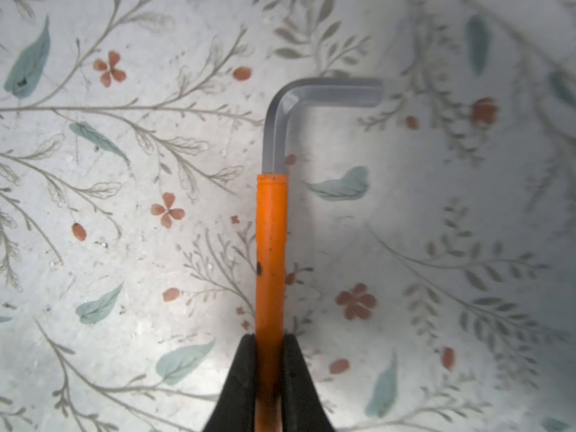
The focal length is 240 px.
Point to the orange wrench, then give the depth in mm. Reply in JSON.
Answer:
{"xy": [271, 244], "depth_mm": 81}

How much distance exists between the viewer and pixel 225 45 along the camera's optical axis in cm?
10.1

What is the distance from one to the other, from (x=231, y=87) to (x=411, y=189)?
0.089m

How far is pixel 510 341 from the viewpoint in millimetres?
118

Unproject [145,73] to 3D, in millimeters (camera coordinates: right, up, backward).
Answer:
(-62, 58, -99)

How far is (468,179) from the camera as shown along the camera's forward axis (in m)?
0.111

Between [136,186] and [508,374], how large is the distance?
0.608ft

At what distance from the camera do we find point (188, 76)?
0.330 feet

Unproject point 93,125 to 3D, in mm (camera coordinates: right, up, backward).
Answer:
(-86, 38, -100)

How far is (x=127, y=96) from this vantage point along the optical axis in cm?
10.0

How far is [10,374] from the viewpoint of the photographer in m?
0.107

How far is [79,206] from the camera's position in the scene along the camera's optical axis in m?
0.102

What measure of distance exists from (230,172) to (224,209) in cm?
1.6

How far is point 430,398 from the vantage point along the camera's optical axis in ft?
0.388

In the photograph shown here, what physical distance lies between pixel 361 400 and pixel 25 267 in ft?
0.546
